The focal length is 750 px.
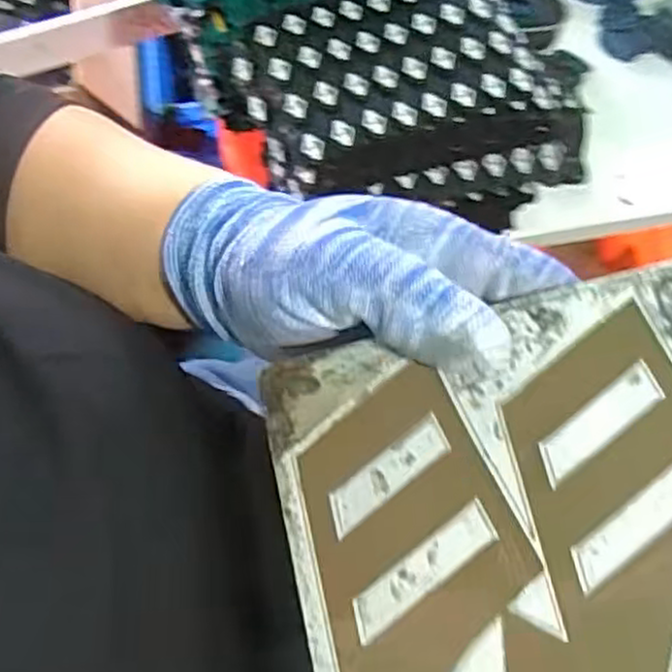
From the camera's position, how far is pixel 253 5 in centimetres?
56.0

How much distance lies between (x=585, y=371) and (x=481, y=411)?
31mm

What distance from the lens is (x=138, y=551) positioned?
26.2 centimetres

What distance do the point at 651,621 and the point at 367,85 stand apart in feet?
1.36

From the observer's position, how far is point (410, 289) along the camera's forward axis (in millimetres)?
201

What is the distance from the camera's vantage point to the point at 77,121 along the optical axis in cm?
31.0

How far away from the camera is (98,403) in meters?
0.24

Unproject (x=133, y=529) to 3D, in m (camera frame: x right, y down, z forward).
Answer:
(-0.068, 0.064, 0.260)

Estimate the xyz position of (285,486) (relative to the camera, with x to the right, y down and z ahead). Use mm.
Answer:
(-14, 42, 219)

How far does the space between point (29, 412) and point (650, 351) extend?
17.8 centimetres

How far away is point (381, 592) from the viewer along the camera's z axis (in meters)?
0.21

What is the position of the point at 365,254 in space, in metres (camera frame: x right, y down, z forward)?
(0.008, -0.024, 0.209)

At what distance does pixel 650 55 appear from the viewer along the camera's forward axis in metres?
0.72

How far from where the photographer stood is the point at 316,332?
0.23 meters

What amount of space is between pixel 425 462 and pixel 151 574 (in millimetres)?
112

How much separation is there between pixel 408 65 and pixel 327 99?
67 millimetres

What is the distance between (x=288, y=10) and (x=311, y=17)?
23 millimetres

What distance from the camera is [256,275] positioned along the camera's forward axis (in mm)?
229
